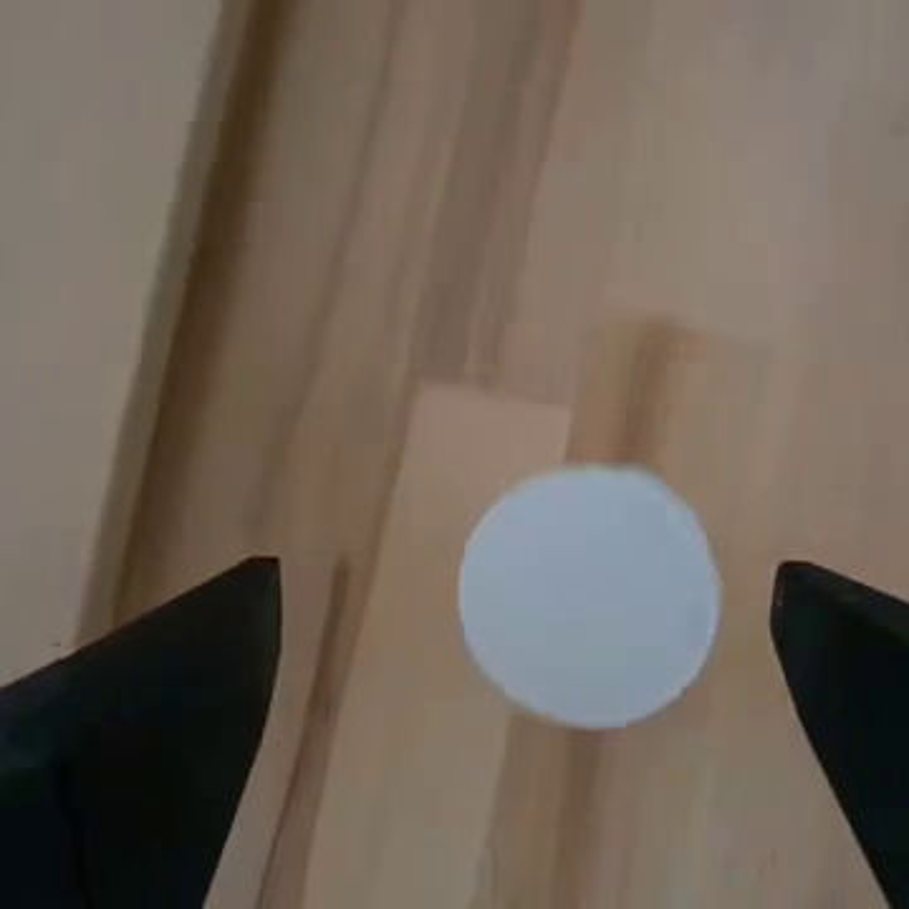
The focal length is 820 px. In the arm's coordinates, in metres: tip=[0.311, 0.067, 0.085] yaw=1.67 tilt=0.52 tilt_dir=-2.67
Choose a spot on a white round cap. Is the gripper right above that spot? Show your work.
White round cap: pixel (592, 589)
Going straight down, the gripper lands at: (568, 597)
Error right in the image ≈ 0.004 m
Error up in the image ≈ 0.002 m
Image right, in the arm's axes = (cos(yaw), sin(yaw)) = (cos(1.67), sin(1.67)) = (-0.099, 0.995)
Image up, in the arm's axes = (-sin(yaw), cos(yaw)) = (-0.995, -0.099)
Move = error right × image right + error up × image up = 0.004 × (-0.099, 0.995) + 0.002 × (-0.995, -0.099) = (-0.002, 0.004) m
Goal = tip + move = (0.311, 0.067) + (-0.002, 0.004) = (0.309, 0.071) m
Length of the move = √((-0.002)² + 0.004²) = 0.004 m
Lined up (within 0.02 m)? 0.004 < 0.02, so yes
